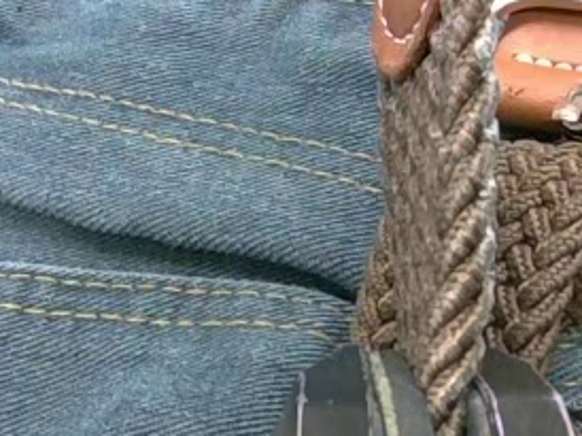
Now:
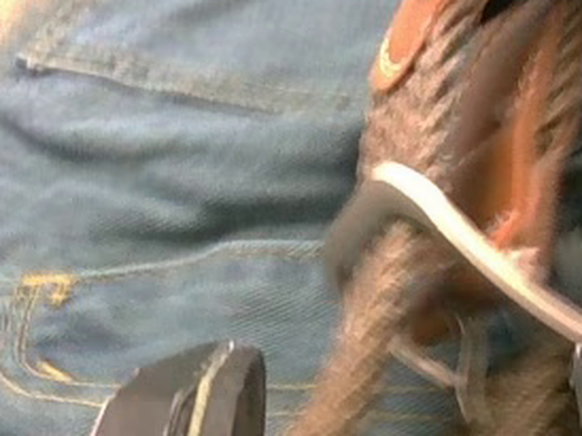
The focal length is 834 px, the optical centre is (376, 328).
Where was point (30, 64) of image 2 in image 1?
out of view
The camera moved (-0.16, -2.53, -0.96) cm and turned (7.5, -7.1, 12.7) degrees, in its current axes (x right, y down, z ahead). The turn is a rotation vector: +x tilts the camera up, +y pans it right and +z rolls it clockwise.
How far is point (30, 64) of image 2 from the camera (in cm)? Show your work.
In image 1: out of view, so can't triangulate
Depth ≈ 27.5 cm
